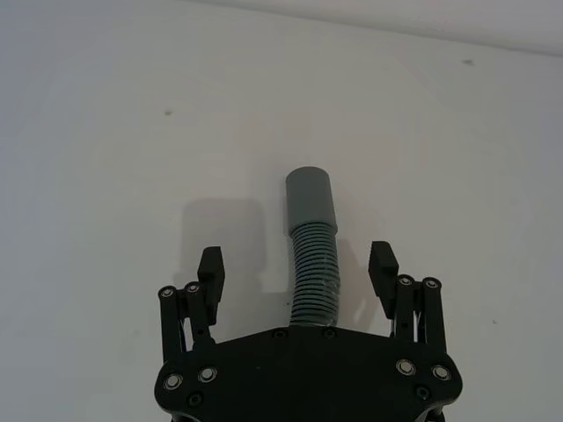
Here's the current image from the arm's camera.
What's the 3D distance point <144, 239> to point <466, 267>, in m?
0.203

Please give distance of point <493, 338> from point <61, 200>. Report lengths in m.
0.277

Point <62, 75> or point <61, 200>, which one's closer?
point <61, 200>

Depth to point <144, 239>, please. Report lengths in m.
0.213

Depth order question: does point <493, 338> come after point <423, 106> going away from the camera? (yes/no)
No.

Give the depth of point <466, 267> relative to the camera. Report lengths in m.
0.218

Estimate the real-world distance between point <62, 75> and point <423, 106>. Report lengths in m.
0.292

